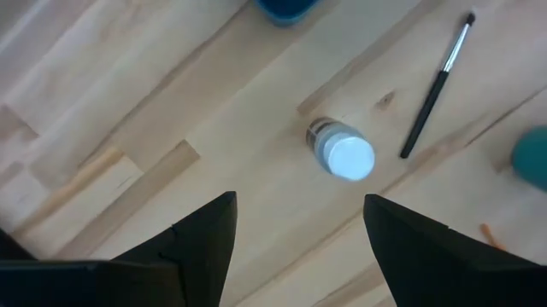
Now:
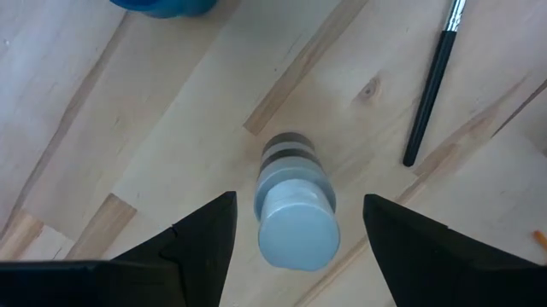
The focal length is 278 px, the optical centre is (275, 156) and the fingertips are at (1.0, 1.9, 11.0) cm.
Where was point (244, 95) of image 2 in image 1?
[302, 87]
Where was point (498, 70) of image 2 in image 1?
[473, 103]
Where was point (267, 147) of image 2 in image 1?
[311, 125]
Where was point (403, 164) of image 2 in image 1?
[400, 156]
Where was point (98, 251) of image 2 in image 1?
[160, 184]
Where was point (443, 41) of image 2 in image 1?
[439, 77]
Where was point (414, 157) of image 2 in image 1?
[408, 152]
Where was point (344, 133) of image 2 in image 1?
[364, 126]
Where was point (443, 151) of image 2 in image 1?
[428, 153]
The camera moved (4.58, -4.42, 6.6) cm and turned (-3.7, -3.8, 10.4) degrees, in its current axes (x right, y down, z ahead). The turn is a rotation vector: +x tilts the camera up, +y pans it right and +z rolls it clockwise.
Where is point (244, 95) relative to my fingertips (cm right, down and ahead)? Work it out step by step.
Match in image 1: (302, 87)
Lens distortion: small
Without the rotation = (302, 87) rotated by (3.7, 3.8, -10.4) degrees = (306, 62)
Disparity in x = 306 - 244 = 62 px
Pixels from centre = 306 - 275 = 31 px
Depth = (focal length · move right - pixels from centre · move ahead) / disparity = (278 · 4.58 - 31 · 6.6) / 62 = (1273.24 - 204.6) / 62 = 1068.64 / 62 = 17.2 cm
Right of the camera = (x - centre x) · depth / focal length = (244 - 275) · 17.2 / 278 = -1.9 cm
Down from the camera = (y - centre y) · depth / focal length = (95 - 156) · 17.2 / 278 = -3.8 cm
From the fingertips = (right, down, depth) - fingertips = (-1.9, -3.8, 17.2) - (1.0, 1.9, 11.0) = (-2.9, -5.7, 6.2) cm
Would closing now pinch that exact spot? no
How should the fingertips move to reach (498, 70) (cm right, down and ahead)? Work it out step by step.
Match in image 1: (473, 103)
Lens distortion: small
Without the rotation = (473, 103) rotated by (3.7, 3.8, -10.4) degrees = (491, 42)
Disparity in y = 42 - 70 = -28 px
Pixels from centre = 42 - 156 = -114 px
Depth = (focal length · move down - pixels from centre · move ahead) / disparity = (278 · (-4.42) - (-114) · 6.6) / (-28) = (-1228.76 - (-752.4)) / (-28) = -476.36 / (-28) = 17.0 cm
Right of the camera ≈ 13.8 cm
Down from the camera ≈ -5.4 cm
From the fingertips = (right, down, depth) - fingertips = (13.8, -5.4, 17.0) - (1.0, 1.9, 11.0) = (12.8, -7.3, 6.0) cm
Would closing now pinch that exact spot? no
